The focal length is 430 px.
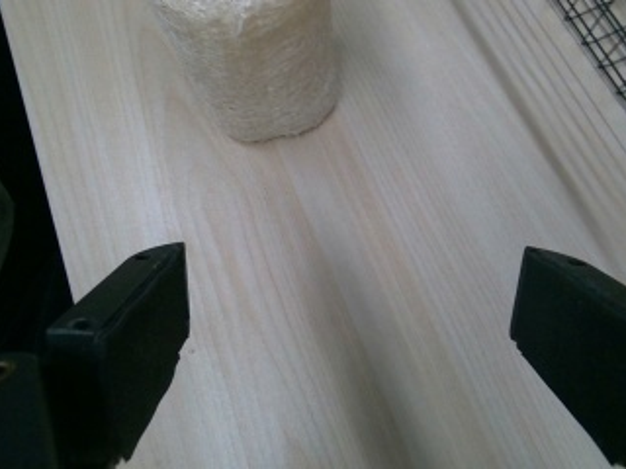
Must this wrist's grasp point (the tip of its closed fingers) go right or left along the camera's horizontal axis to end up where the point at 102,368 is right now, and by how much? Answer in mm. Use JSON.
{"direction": "left", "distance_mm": 39}

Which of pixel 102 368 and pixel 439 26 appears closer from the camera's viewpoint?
pixel 102 368

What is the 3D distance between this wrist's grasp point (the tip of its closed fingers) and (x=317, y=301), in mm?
64

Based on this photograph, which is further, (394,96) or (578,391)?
(394,96)

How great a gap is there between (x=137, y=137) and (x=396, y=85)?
12.2cm

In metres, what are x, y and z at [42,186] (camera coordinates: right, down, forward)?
(-0.204, -0.036, 0.316)

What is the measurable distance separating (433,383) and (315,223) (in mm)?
78

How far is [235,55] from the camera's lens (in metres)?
0.13

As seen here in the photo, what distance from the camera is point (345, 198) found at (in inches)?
7.14

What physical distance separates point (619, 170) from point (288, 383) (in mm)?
157

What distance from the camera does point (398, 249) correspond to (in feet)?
0.57

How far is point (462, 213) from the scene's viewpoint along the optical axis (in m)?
0.17

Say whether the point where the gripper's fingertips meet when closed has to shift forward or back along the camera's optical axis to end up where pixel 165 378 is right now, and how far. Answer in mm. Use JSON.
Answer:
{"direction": "back", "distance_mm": 28}

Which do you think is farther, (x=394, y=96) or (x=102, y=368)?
(x=394, y=96)

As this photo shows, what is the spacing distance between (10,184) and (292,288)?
0.27 meters

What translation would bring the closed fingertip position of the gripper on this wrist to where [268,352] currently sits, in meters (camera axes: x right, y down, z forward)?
(-0.025, 0.041, 0.058)

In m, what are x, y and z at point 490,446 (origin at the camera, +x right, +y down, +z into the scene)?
(0.064, 0.077, 0.154)

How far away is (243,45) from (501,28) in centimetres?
12.7

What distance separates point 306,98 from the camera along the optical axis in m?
0.17

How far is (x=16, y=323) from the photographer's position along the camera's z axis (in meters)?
0.30

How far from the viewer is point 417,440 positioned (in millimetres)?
157

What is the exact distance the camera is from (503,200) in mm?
173

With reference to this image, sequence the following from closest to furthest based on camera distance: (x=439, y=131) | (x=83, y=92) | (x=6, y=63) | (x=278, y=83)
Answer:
(x=278, y=83) < (x=439, y=131) < (x=83, y=92) < (x=6, y=63)

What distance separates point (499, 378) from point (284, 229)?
10.2cm

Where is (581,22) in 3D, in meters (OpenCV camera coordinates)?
(0.117, -0.093, 0.185)

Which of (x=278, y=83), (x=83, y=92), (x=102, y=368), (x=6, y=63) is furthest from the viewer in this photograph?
(x=6, y=63)

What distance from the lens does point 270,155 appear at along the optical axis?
0.19 metres
